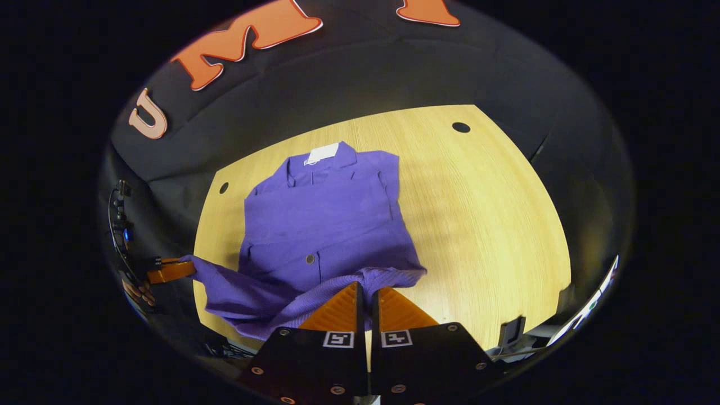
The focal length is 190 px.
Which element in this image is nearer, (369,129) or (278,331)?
(278,331)

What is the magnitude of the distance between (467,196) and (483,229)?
84 mm

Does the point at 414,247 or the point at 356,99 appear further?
the point at 356,99

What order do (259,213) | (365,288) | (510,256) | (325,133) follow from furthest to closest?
(325,133) > (259,213) > (510,256) > (365,288)

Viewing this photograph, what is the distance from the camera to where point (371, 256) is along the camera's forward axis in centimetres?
30.0

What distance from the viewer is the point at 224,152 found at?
507mm

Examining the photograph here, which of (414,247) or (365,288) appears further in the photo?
(414,247)

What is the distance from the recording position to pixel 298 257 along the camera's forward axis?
313 mm

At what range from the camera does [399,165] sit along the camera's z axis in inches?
15.62

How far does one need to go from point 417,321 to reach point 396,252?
0.713 ft

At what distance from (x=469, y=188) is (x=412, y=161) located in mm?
149

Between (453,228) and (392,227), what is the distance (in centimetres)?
11.4

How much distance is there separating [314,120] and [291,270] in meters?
0.489

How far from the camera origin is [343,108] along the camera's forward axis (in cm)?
46.5

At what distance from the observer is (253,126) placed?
0.447 metres

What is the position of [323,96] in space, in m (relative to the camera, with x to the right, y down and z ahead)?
(-0.105, -0.346, 0.399)

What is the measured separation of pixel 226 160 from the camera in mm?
554

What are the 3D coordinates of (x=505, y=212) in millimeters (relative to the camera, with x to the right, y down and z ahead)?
(296, 11, 284)

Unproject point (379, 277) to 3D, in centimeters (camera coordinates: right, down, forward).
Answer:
(1.5, 6.5, 13.8)

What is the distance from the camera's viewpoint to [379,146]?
443mm

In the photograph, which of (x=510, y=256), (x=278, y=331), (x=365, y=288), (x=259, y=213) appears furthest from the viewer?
(x=259, y=213)

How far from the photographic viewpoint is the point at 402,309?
9.7 centimetres

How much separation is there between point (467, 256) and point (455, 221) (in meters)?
0.079
